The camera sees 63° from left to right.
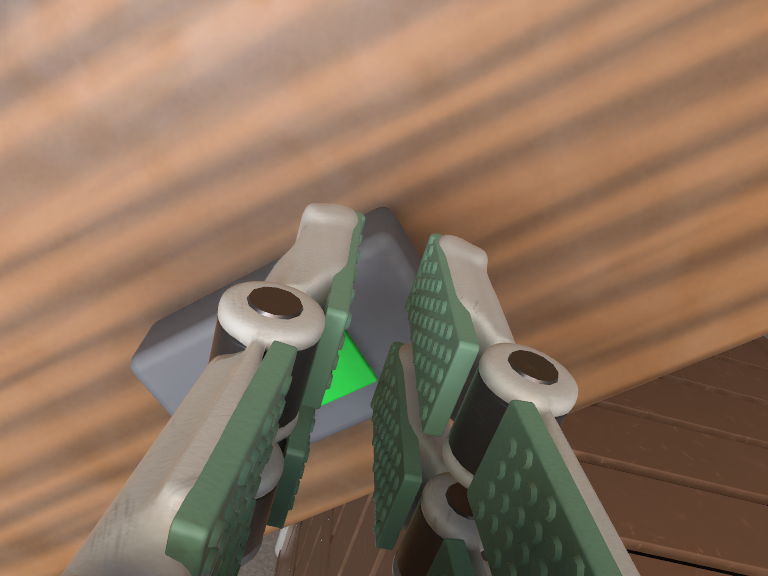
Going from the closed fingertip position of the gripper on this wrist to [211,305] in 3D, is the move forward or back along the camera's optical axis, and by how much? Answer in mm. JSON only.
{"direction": "forward", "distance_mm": 73}

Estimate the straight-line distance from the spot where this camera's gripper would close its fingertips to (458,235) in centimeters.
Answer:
9.1

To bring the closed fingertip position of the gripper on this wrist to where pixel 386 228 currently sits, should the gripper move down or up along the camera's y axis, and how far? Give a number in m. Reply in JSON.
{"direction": "up", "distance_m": 0.033}

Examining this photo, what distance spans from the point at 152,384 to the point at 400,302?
0.087 metres

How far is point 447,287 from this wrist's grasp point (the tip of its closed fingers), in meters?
0.028

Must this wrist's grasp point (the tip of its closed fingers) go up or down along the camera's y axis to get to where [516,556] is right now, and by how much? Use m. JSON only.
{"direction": "down", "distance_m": 0.020}

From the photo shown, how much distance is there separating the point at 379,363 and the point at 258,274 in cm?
5.1

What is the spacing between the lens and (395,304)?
0.632 ft

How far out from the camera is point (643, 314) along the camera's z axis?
0.752 ft

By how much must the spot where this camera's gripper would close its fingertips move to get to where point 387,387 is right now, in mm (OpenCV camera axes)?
(5, 9, 13)

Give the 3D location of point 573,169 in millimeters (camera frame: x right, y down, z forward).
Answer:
(62, -39, 204)

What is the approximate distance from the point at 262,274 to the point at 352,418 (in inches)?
2.27

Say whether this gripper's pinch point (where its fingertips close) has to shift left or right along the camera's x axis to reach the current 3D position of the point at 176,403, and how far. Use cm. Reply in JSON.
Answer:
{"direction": "left", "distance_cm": 6.6}

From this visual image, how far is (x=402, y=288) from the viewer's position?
0.190 m

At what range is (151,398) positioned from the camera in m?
0.247

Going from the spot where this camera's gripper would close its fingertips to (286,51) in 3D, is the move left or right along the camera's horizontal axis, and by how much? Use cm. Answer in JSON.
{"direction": "left", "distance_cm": 2.5}

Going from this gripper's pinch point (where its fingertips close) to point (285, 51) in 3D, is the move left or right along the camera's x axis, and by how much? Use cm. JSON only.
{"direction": "left", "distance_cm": 2.6}

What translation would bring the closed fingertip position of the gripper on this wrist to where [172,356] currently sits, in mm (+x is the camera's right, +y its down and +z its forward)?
(-65, 7, 66)

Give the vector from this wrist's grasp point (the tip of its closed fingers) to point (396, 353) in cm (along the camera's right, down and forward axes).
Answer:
(0.7, 0.1, 1.4)

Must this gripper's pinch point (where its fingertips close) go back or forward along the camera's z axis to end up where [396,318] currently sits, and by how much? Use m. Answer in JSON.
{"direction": "forward", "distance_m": 0.060}
